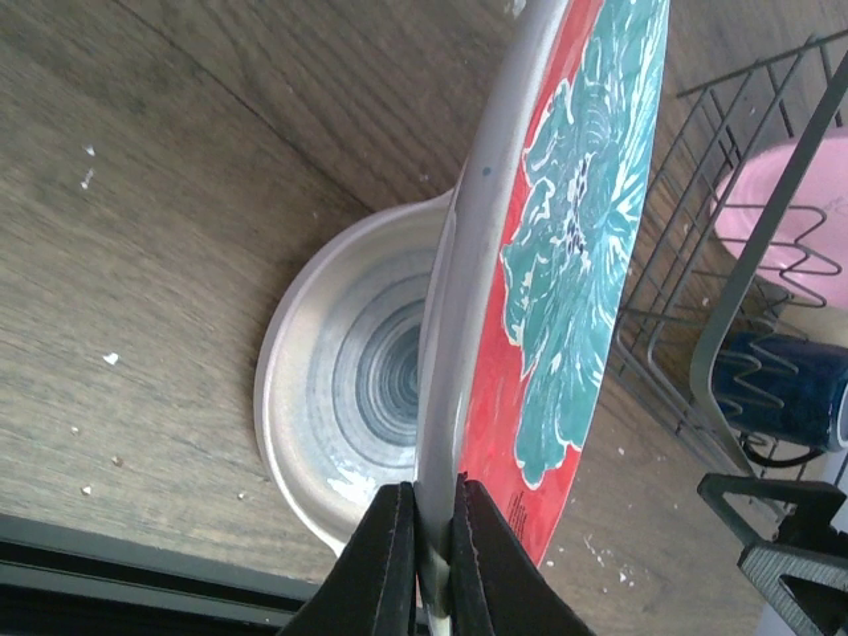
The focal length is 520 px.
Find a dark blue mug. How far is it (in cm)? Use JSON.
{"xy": [777, 391], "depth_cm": 42.7}
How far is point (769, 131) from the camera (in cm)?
45.8
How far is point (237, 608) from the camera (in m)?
0.26
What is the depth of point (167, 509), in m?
0.23
